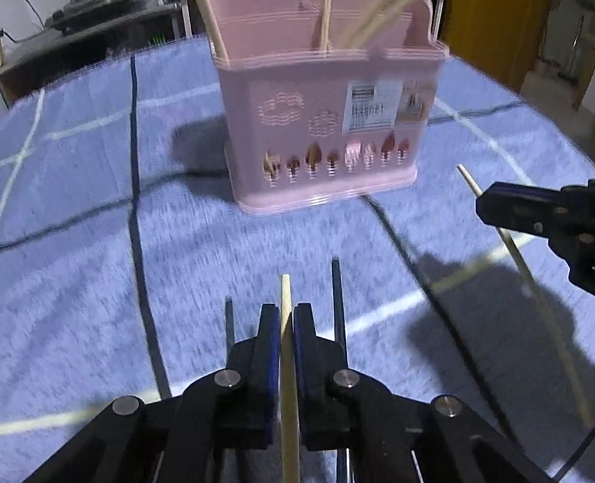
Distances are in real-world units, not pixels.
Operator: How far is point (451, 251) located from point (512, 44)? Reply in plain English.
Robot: Between point (451, 251) and point (512, 44), the distance is 1.925 meters.
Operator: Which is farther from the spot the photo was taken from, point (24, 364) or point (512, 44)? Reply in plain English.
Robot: Depth comparison of point (24, 364) and point (512, 44): the farther is point (512, 44).
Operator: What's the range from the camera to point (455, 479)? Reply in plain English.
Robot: In camera coordinates, point (455, 479) has a depth of 0.046 meters.
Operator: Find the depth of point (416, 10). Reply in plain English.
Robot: Along the camera's viewing axis, point (416, 10) is 0.179 meters out.
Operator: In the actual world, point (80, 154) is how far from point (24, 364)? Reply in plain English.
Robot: The distance separating point (80, 154) and point (24, 364) is roughly 0.213 meters.
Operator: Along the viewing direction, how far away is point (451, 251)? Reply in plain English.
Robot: Relative to the camera, point (451, 251) sits at a depth of 0.209 meters.
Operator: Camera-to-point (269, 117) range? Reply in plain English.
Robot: In camera coordinates, point (269, 117) has a depth of 0.176 meters.
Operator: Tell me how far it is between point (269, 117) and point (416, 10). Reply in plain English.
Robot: Straight-line distance, point (269, 117) to point (416, 10): 0.137 meters.
